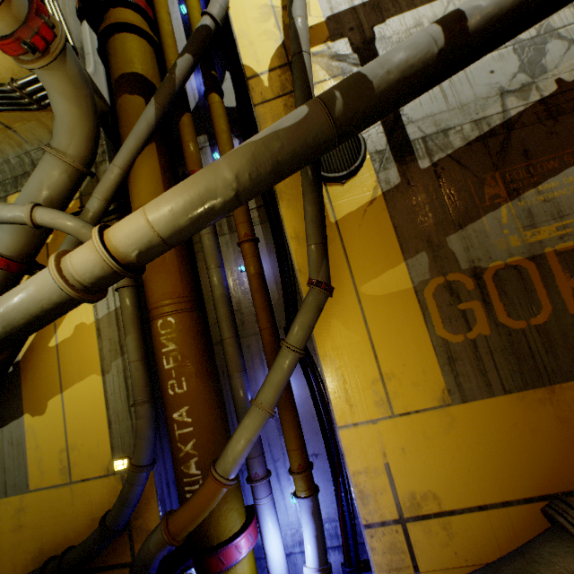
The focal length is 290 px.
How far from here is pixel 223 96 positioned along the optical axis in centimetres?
456

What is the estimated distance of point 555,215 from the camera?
3.32m

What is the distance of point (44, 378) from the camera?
4.13 metres

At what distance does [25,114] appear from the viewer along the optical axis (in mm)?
4184

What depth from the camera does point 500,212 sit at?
11.2ft

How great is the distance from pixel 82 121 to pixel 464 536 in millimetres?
6563

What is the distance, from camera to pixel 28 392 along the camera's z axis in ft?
13.6

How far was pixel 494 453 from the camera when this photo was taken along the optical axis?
309cm

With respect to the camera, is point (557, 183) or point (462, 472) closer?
point (462, 472)

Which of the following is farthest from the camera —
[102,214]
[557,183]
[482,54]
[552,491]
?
[102,214]

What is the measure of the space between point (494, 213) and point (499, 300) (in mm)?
1032

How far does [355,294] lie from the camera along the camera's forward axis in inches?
140

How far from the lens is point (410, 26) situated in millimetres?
3945

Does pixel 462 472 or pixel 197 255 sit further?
pixel 197 255

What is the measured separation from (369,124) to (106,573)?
6097mm

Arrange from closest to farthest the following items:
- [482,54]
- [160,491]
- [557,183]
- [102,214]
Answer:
[482,54], [557,183], [160,491], [102,214]

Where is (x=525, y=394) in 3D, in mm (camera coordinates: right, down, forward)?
(2590, 1166, 3121)

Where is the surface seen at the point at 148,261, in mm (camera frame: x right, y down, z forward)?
(-1475, -272, 3055)

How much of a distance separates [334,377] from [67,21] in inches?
251

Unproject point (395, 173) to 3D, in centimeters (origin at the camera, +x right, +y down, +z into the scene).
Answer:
(139, -146, 370)

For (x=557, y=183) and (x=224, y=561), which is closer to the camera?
(x=224, y=561)

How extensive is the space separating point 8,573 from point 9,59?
6.58m

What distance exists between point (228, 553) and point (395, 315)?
10.6 feet
